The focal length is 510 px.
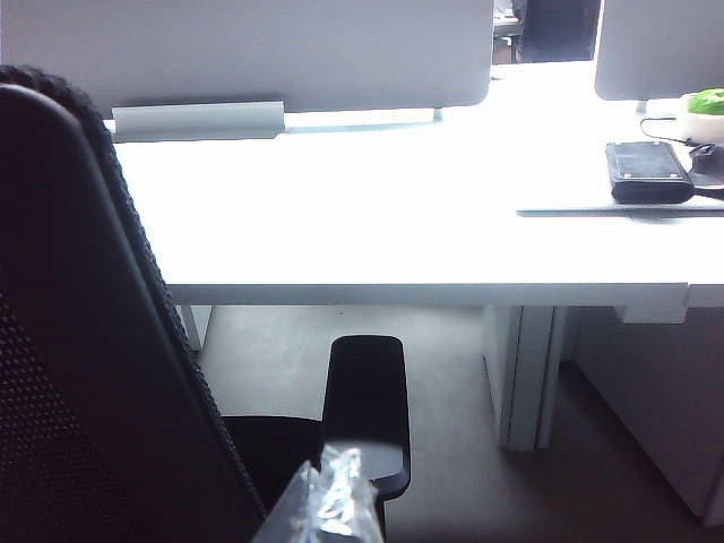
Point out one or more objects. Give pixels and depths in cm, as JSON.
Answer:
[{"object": "white table leg", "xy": [526, 375], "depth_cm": 113.6}, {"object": "black case", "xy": [647, 172], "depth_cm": 59.3}]

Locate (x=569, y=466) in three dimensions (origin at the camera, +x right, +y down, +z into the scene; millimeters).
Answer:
(462, 453, 1189)

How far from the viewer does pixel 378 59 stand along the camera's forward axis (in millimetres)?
1039

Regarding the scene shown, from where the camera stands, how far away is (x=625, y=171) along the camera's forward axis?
60.2 cm

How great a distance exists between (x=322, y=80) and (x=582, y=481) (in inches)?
40.84

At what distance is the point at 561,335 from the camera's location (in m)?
1.09

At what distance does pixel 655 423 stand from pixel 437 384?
53.9 centimetres

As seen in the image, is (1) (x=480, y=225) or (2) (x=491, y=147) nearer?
(1) (x=480, y=225)

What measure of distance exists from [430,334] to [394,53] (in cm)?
91.6

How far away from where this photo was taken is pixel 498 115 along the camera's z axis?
1083mm

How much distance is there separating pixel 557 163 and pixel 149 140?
2.576ft

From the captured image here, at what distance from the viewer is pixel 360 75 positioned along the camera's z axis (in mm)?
1056

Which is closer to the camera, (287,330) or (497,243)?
(497,243)

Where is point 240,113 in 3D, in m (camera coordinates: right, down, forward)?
(-0.265, -0.323, 1.067)

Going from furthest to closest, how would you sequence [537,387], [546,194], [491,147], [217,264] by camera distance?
[537,387] > [491,147] > [546,194] > [217,264]

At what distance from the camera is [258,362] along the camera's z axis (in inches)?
63.37

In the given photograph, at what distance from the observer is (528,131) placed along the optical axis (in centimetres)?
95.4

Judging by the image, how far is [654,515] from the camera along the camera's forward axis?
106.6 cm
